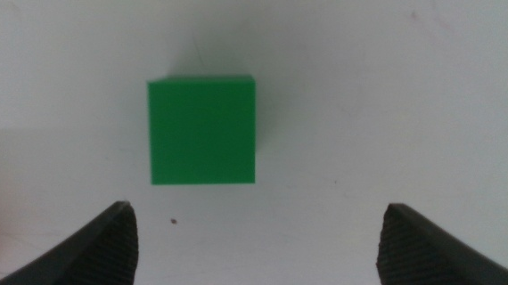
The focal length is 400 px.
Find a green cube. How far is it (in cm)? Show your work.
Pixel: (202, 131)
Edge pixels: (149, 130), (255, 129)
Size in pixels = sqrt((255 - 149)^2 + (130 - 129)^2) = 106 px
Real size ≈ 5.2 cm
Depth = focal length * real size / size in pixels = 400 * 5.2 / 106 = 19.6 cm
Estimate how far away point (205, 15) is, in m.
0.228
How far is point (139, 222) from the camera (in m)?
0.249
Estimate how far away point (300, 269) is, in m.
0.256
